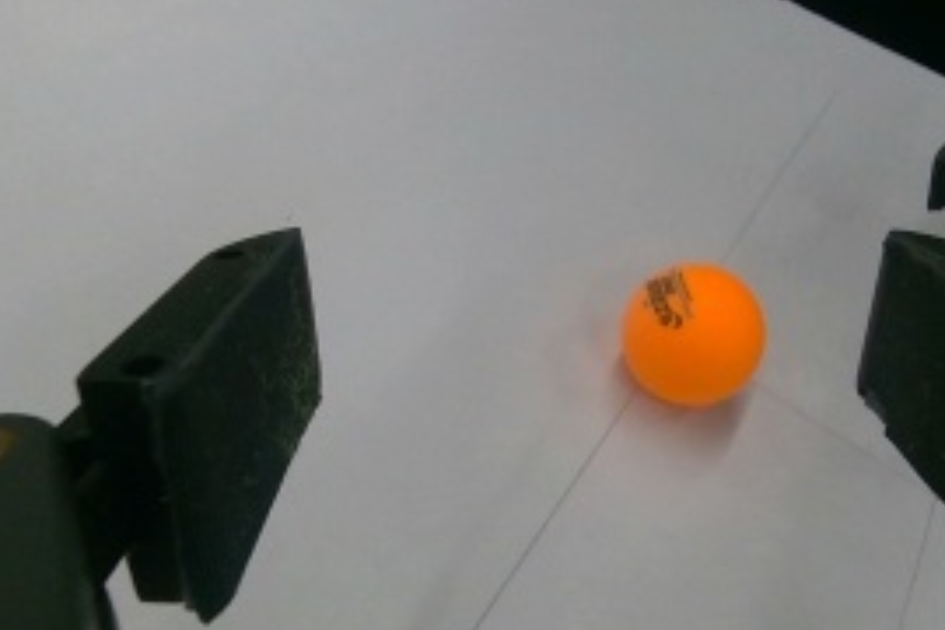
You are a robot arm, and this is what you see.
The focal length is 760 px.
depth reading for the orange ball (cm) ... 19.9
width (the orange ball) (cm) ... 3.8
